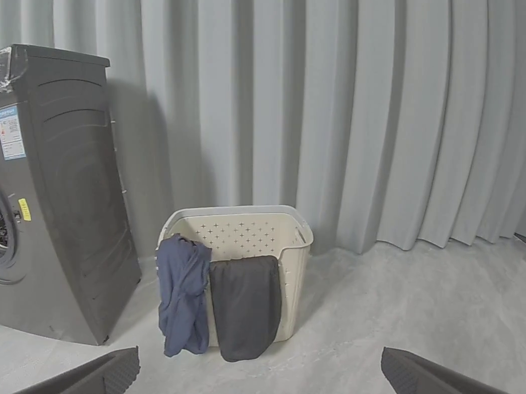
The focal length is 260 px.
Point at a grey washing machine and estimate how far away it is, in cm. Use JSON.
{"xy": [61, 237], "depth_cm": 55.1}
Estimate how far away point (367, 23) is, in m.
0.79
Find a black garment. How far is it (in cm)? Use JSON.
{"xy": [245, 305], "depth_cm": 59.1}
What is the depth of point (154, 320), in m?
0.83
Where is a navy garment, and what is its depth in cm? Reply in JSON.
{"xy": [183, 295], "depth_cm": 53.6}
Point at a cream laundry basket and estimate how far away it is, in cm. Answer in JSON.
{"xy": [273, 237], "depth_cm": 85.0}
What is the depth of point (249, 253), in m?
0.87
